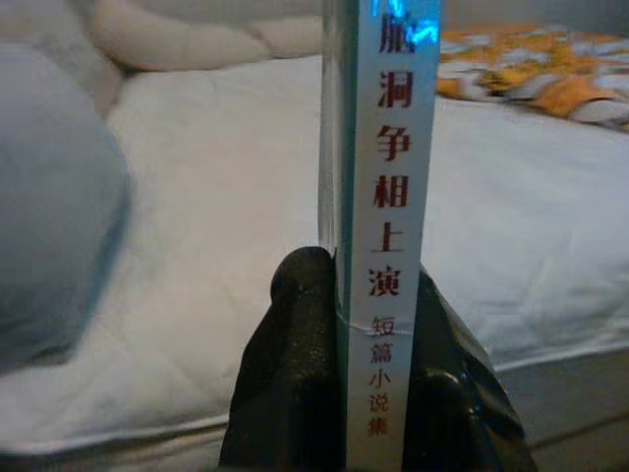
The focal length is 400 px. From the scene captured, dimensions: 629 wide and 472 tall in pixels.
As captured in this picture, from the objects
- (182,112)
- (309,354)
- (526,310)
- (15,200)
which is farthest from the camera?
(182,112)

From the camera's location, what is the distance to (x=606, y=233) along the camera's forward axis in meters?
0.471

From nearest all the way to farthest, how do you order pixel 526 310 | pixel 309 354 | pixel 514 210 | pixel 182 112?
pixel 309 354, pixel 526 310, pixel 514 210, pixel 182 112

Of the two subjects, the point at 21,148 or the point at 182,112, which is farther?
the point at 182,112

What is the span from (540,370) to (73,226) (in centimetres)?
48.9

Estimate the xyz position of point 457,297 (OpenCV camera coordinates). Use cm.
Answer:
(13.7, 6.1, 40.1)

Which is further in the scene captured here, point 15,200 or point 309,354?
point 15,200

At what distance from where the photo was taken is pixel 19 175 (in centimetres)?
33.8

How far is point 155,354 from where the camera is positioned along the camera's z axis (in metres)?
0.350

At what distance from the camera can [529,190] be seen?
0.530m

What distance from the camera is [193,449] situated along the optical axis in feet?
1.135

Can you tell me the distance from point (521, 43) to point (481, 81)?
0.317 m

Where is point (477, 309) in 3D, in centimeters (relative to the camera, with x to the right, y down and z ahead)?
(15.6, 7.2, 39.8)

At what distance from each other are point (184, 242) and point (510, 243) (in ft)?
1.195

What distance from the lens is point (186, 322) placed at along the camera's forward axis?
14.45 inches

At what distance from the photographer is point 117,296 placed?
0.381 meters

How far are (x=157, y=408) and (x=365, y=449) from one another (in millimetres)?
329

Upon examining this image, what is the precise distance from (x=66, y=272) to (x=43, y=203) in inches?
2.65

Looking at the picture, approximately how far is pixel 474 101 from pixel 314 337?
833 mm

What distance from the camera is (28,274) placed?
33.3cm

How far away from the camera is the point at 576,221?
48.2cm

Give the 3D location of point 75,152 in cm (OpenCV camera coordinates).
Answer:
(-26.0, -8.9, 42.0)

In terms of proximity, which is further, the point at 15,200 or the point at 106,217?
the point at 106,217
